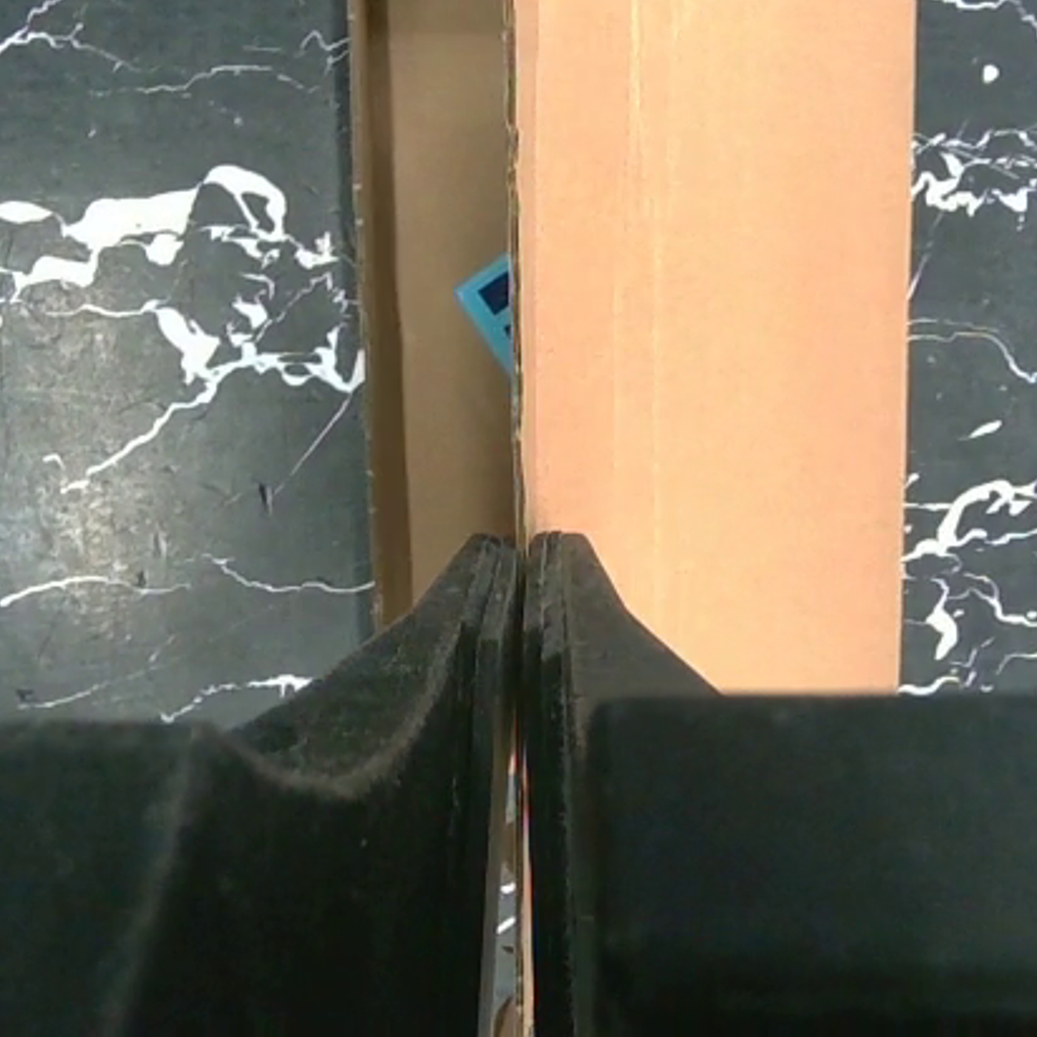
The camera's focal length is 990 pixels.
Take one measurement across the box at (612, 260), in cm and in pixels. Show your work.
Actual size ≈ 13.1 cm
Endpoints: (361, 260), (907, 260)
Size in the image = 907 − 361 = 546 px
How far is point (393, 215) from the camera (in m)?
0.249
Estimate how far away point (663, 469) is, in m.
0.186
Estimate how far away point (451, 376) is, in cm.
25.7
